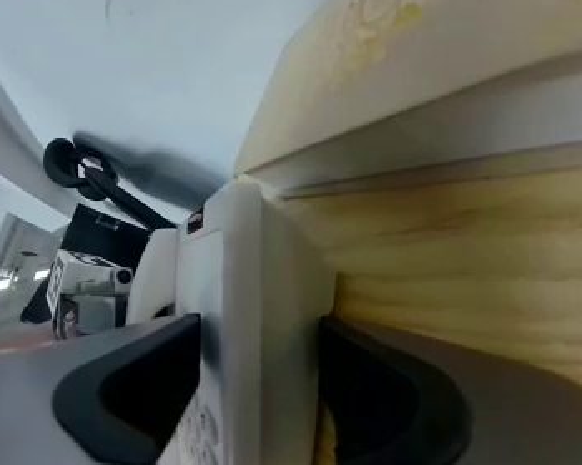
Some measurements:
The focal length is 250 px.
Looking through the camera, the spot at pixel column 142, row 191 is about 88 centimetres away.
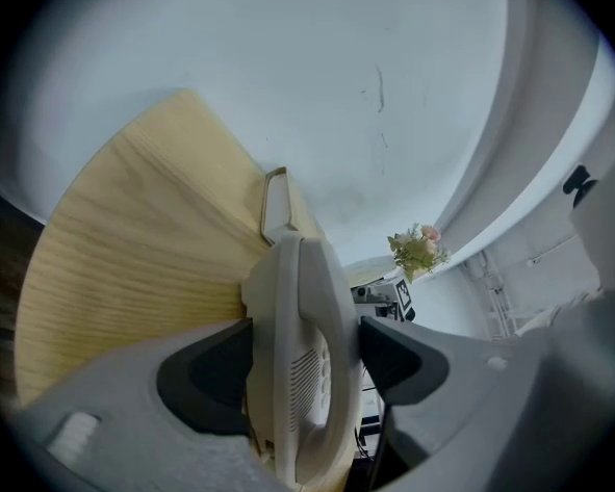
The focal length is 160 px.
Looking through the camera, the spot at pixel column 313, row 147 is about 26 centimetres away.
